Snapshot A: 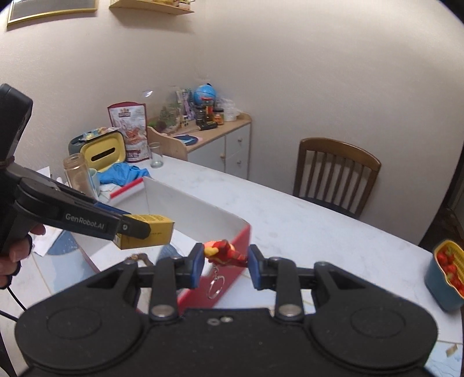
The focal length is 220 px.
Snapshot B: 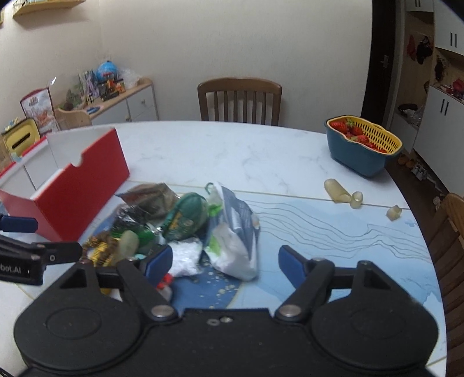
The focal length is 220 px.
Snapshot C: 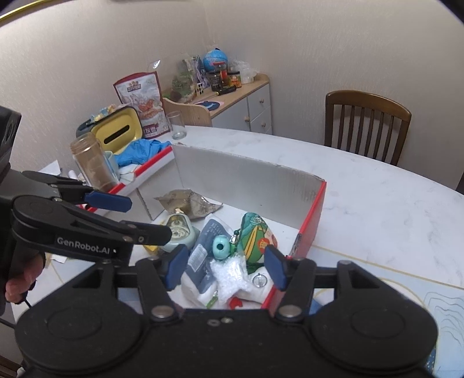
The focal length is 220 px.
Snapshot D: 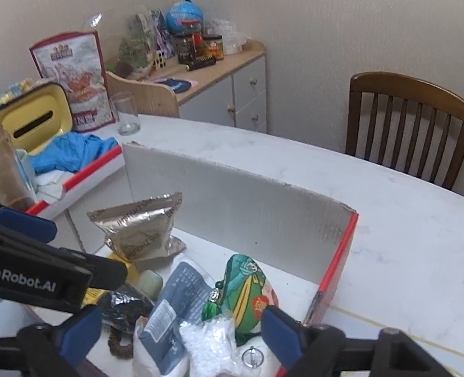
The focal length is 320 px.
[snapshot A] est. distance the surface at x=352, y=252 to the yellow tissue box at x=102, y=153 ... 80.2 cm.
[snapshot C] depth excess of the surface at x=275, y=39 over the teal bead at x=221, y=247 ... 61.7 cm.
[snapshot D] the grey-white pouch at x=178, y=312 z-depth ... 25.0 cm.
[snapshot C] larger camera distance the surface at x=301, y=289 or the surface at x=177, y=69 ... The surface at x=177, y=69.
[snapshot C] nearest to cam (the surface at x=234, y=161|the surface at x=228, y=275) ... The surface at x=228, y=275.
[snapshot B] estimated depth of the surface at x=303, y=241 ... 28.4 cm.
